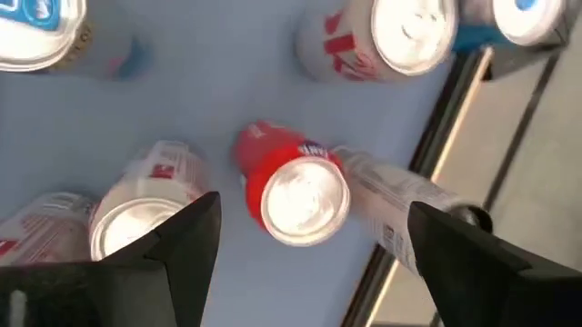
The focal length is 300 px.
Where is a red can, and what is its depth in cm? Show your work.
Location: (296, 187)
Edges: (245, 192), (341, 169)
Size in pixels = √((341 − 245)² + (192 − 169)²) = 99 px
Actual size ≈ 4.9 cm
Distance from the camera = focal length × actual size ÷ size in pixels = 300 × 4.9 ÷ 99 = 14.8 cm
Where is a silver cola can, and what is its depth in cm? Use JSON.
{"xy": [380, 40], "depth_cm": 14.9}
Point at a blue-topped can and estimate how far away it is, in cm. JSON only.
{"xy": [64, 35], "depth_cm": 10.6}
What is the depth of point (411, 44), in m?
0.151
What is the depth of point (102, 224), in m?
0.125
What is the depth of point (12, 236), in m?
0.162
